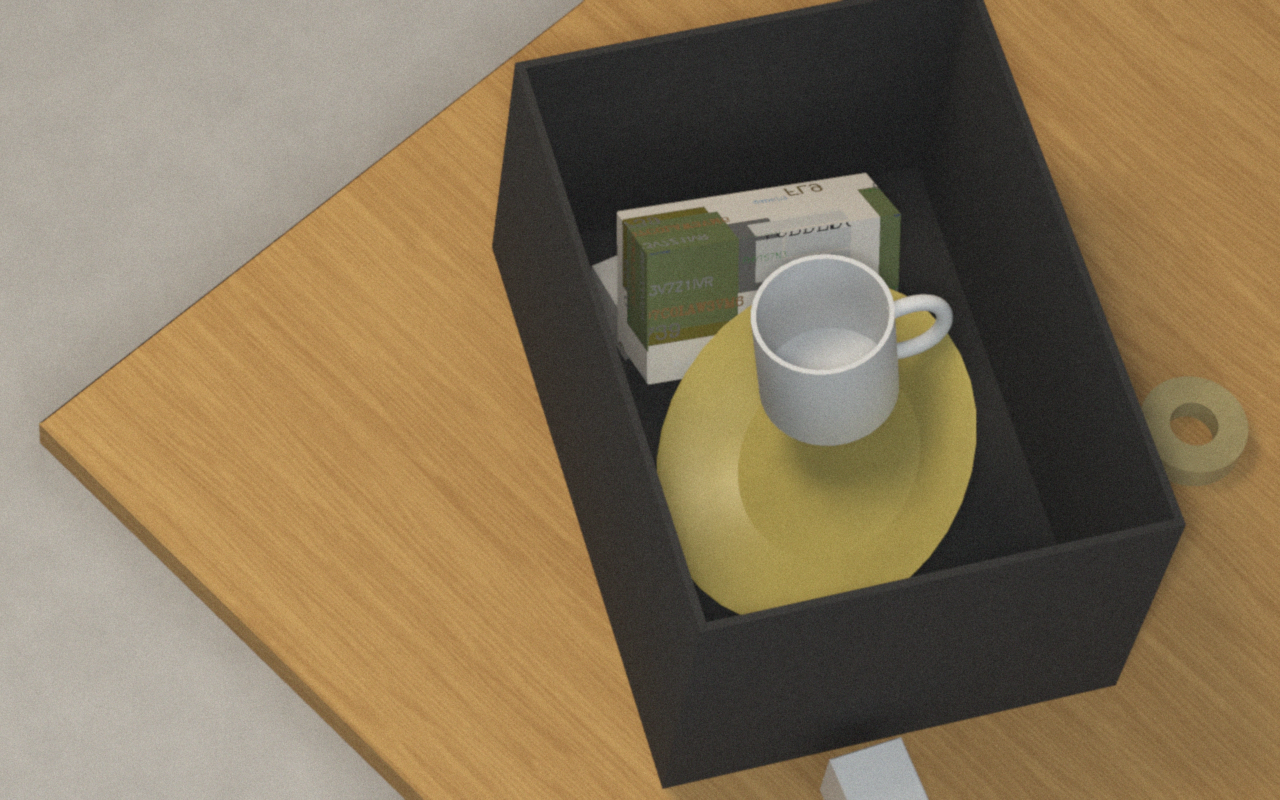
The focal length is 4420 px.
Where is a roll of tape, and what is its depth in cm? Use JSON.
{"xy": [1205, 409], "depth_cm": 287.7}
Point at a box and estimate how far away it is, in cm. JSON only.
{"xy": [731, 258], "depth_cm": 276.0}
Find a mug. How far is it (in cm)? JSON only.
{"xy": [833, 347], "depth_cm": 272.7}
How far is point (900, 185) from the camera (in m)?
2.954
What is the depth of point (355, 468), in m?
2.814
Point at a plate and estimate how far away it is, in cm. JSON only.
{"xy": [807, 497], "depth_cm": 274.0}
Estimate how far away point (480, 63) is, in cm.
398.8
